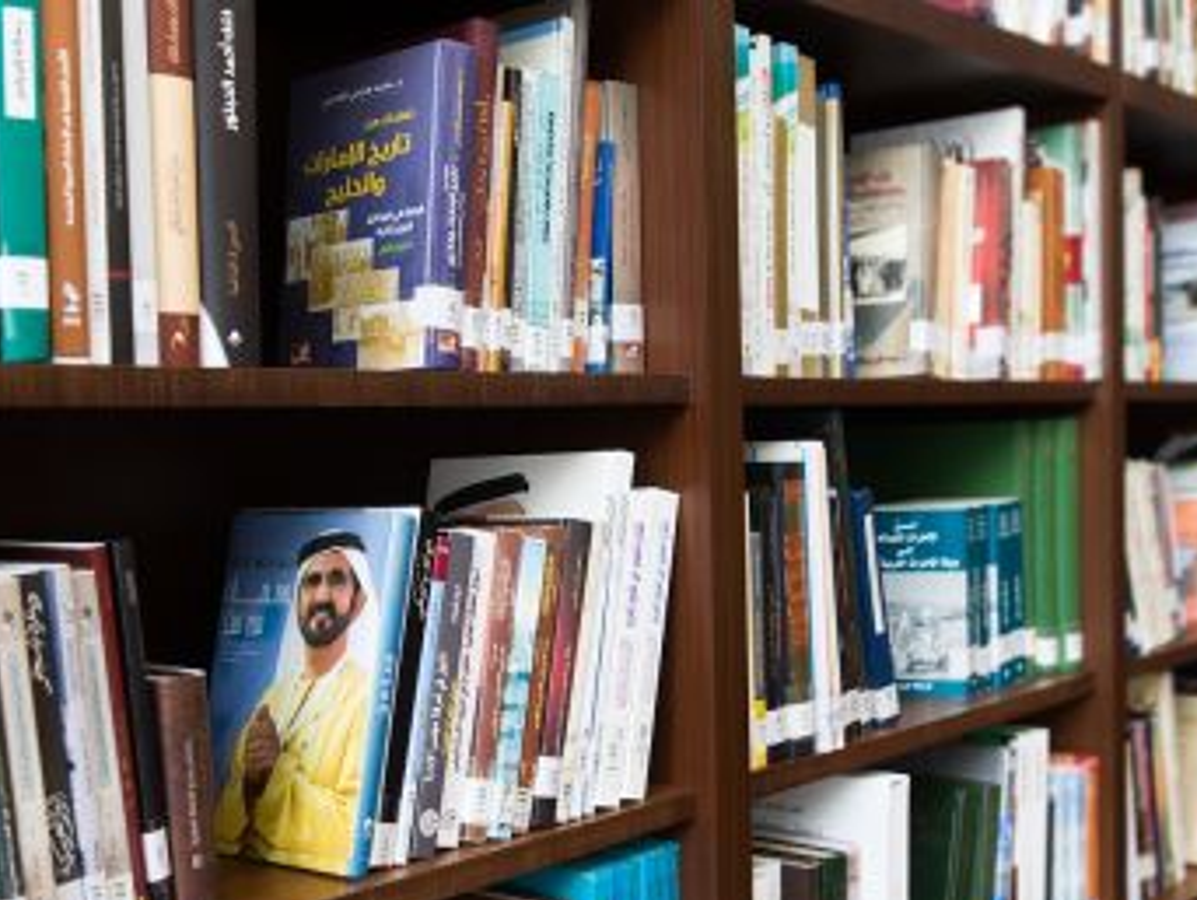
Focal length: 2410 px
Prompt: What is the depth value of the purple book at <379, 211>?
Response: about 1.74 m

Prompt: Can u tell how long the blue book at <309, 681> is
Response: about 0.25 m

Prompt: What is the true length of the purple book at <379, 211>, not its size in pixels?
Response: about 0.23 m

